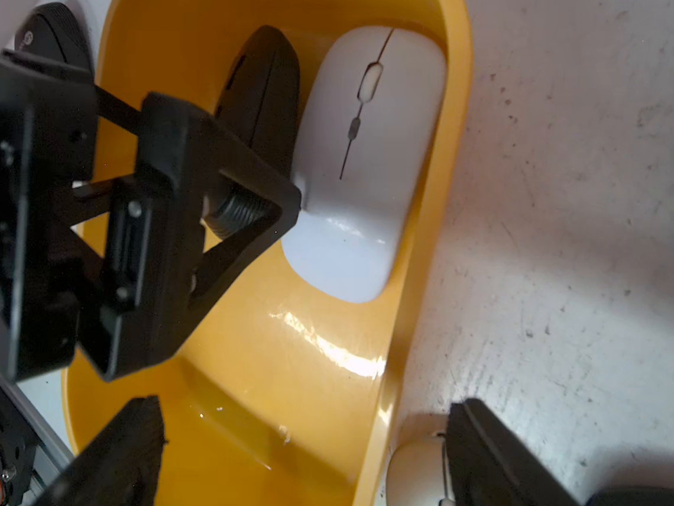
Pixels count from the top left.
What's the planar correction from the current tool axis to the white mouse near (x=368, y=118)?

Right by 2.1cm and up by 4.2cm

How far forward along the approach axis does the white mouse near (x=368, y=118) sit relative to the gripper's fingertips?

9.5cm

